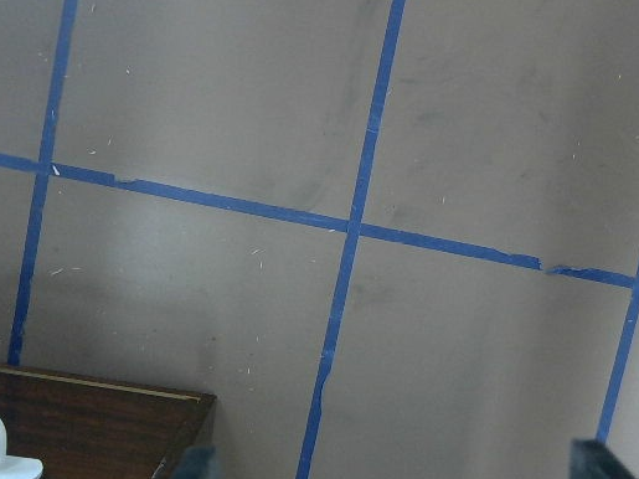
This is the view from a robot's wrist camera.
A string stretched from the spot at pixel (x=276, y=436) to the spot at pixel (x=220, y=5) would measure 334 millimetres.
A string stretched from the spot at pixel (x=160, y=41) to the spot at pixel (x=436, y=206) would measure 241 millimetres.
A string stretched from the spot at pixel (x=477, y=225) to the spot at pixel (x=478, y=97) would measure 98 millimetres.
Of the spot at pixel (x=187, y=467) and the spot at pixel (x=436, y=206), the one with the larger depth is the spot at pixel (x=436, y=206).
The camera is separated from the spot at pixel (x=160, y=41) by 436 millimetres.
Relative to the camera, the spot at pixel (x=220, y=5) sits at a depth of 433 millimetres.
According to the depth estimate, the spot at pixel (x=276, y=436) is 461 millimetres from the camera.
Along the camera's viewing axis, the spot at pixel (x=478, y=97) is 436 millimetres out.
